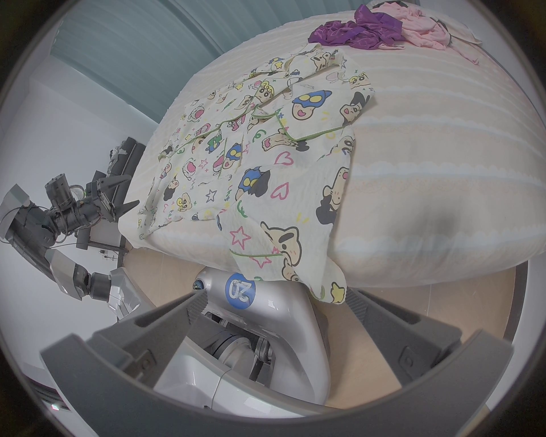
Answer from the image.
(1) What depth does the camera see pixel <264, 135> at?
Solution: ~17.9cm
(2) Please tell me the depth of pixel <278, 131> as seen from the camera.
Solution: ~17.2cm
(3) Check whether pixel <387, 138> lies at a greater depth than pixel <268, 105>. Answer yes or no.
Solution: no
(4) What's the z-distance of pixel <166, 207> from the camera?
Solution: ~27.6cm
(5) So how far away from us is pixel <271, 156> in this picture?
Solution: ~16.5cm
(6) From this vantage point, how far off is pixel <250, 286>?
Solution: ~33.6cm
